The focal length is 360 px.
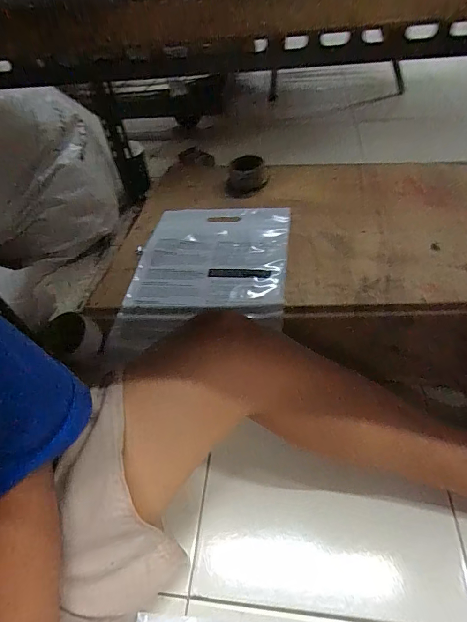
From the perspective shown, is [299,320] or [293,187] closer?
[299,320]

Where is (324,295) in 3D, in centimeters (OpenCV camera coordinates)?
(16.0, -2.7, 63.3)

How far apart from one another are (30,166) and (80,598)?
0.672 meters

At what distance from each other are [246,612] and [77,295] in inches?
23.03

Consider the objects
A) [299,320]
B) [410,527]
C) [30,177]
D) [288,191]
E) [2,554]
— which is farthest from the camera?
[288,191]

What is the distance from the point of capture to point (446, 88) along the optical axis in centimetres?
131.7

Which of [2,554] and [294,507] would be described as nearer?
[2,554]

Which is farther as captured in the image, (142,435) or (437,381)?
(437,381)

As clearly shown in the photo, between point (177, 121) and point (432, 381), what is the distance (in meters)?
1.037

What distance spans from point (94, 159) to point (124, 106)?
0.345m

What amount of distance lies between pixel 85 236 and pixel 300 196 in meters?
0.493

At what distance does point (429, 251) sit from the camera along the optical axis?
0.676 metres

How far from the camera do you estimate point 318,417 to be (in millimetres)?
375

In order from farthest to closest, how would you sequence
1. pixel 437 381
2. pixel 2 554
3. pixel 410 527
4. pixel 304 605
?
1. pixel 437 381
2. pixel 410 527
3. pixel 304 605
4. pixel 2 554

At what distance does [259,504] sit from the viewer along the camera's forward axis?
458 mm

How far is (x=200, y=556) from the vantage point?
16.74 inches

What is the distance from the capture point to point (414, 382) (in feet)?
1.670

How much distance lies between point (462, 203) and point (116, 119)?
96.4 centimetres

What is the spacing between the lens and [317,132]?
4.325 ft

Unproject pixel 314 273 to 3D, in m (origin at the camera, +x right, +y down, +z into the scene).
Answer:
(0.149, -0.070, 0.665)

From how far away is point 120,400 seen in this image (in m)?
0.345

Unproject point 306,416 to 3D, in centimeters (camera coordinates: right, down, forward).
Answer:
(7.6, 10.9, 37.5)

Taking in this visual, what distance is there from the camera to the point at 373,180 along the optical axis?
88.7cm
